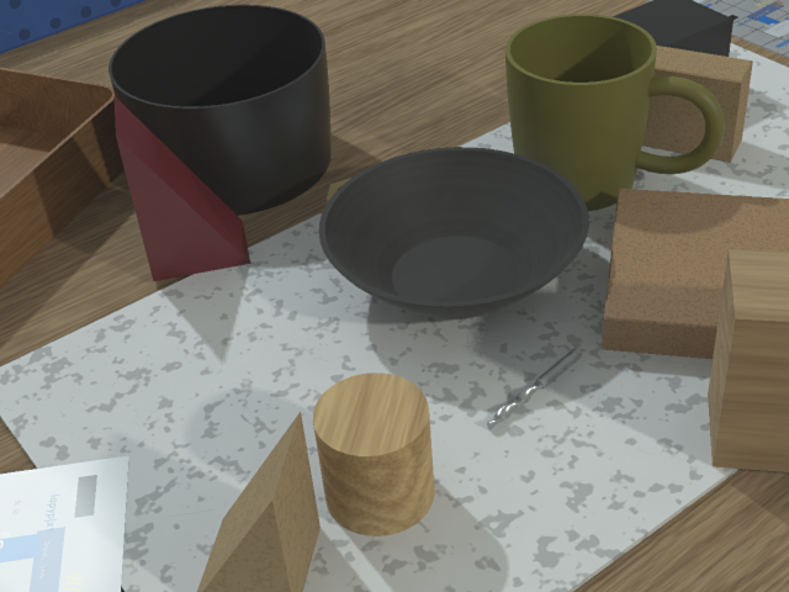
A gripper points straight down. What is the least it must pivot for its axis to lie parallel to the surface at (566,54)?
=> 3°
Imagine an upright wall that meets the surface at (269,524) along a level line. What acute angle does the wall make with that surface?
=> 0°
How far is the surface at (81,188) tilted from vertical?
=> 0°
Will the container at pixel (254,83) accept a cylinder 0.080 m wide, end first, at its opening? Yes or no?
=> Yes
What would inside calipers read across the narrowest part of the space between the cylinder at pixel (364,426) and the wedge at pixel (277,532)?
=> 0.007 m
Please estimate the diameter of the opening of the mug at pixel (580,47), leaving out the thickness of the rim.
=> 0.075 m
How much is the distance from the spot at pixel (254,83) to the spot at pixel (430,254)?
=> 0.205 m
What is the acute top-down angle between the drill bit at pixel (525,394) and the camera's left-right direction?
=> 45°
